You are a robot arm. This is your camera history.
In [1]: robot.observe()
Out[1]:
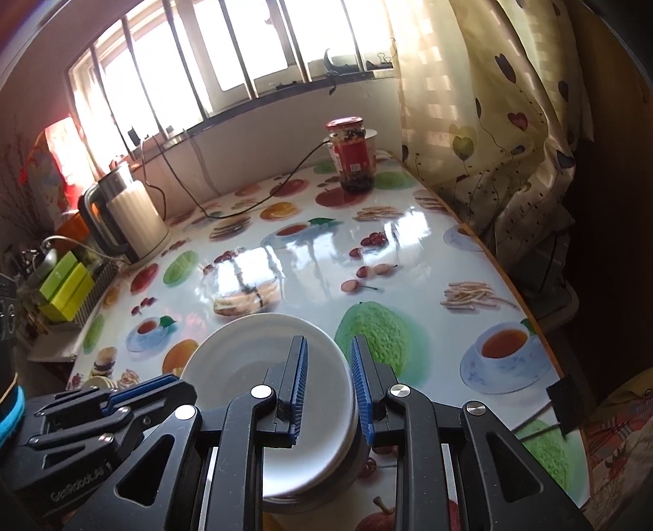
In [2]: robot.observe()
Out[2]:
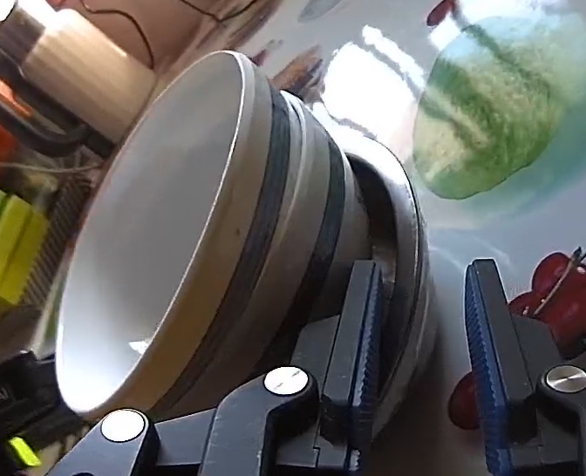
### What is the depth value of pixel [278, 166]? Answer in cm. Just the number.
11

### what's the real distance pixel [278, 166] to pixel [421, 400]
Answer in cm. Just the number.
9

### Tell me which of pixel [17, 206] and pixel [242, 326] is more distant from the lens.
pixel [17, 206]

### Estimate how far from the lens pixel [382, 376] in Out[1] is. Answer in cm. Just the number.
9

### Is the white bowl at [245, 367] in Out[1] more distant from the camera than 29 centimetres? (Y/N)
N

